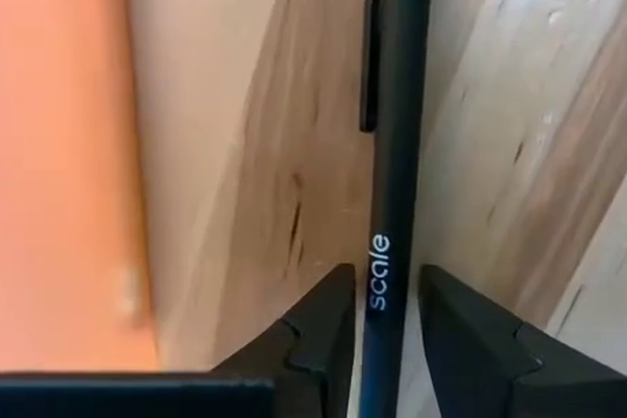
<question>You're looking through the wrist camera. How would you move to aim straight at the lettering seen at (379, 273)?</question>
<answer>Left 0.2 inches, up 0.3 inches</answer>
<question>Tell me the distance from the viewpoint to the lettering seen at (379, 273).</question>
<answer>3.8 inches</answer>
